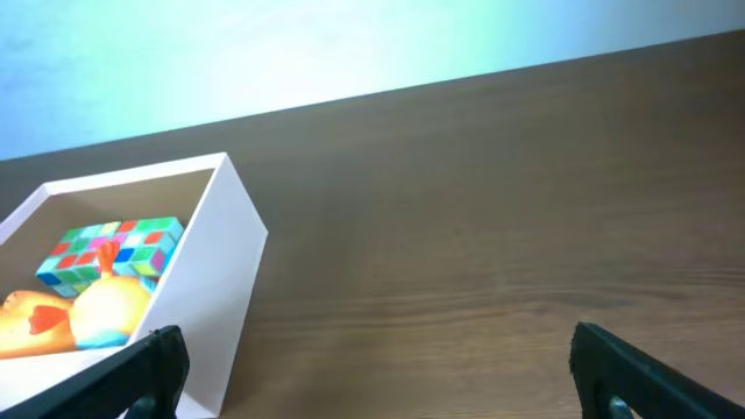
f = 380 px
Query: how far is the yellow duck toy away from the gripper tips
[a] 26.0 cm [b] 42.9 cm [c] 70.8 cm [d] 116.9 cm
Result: a
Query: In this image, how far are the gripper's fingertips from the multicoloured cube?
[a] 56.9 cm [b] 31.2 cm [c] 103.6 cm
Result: b
